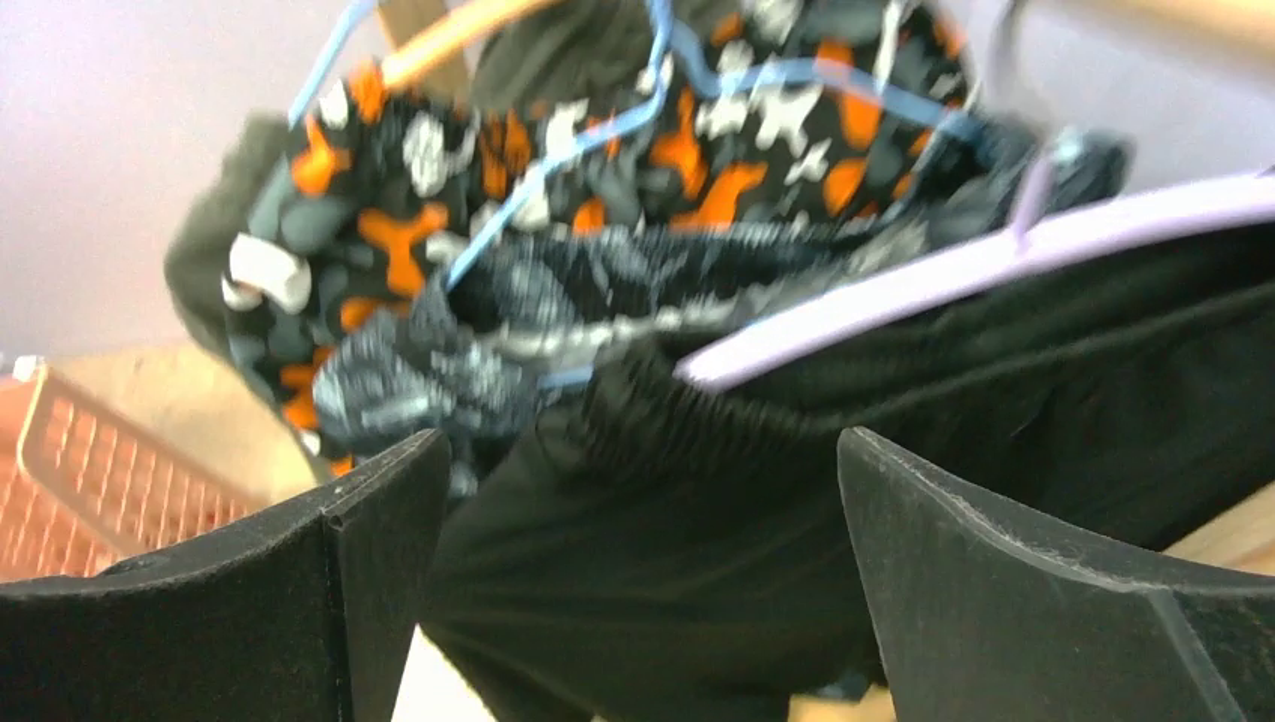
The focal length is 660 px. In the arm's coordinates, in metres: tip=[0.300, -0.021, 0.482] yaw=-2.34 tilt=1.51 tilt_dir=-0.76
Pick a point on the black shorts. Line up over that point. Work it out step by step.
Black shorts: pixel (722, 527)
Where the gripper would land: (642, 438)
Gap right in the image ≈ 0.015 m
Gap up in the image ≈ -0.004 m
Image right, in the arm's axes = (cos(yaw), sin(yaw)) = (cos(-2.34), sin(-2.34)) = (-0.696, -0.718)
Image up, in the arm's axes = (-sin(yaw), cos(yaw)) = (0.718, -0.696)
Move = gap right · image right + gap up · image up = 0.015 · (-0.696, -0.718) + (-0.004) · (0.718, -0.696) = (-0.013, -0.008) m
Goal = tip + move = (0.300, -0.021) + (-0.013, -0.008) = (0.287, -0.029) m
Length of the move = √((-0.013)² + (-0.008)²) = 0.015 m
Lined up to begin with (within 0.02 m)? 0.015 < 0.02, so yes
